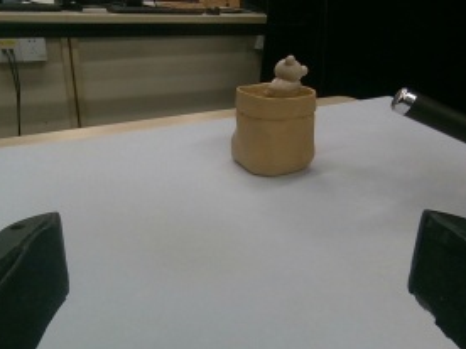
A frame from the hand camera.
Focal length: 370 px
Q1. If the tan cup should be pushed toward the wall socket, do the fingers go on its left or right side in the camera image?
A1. right

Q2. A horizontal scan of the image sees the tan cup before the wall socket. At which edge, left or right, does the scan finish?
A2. left

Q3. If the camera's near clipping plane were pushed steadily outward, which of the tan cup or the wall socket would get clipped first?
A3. the tan cup

